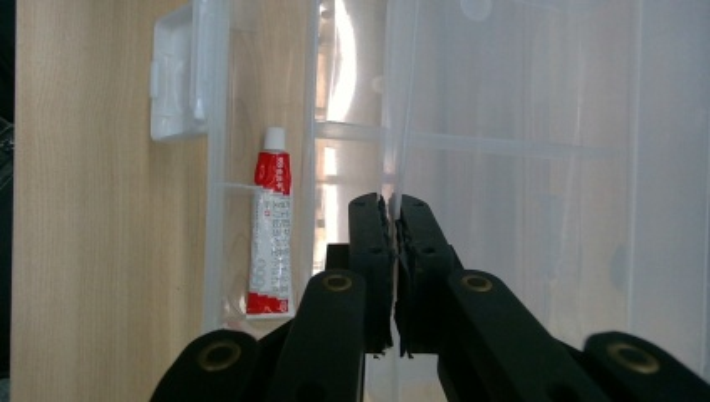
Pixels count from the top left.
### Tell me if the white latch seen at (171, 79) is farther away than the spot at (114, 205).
no

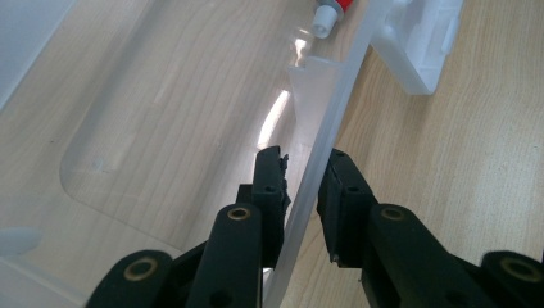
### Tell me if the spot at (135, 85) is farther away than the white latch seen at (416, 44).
yes

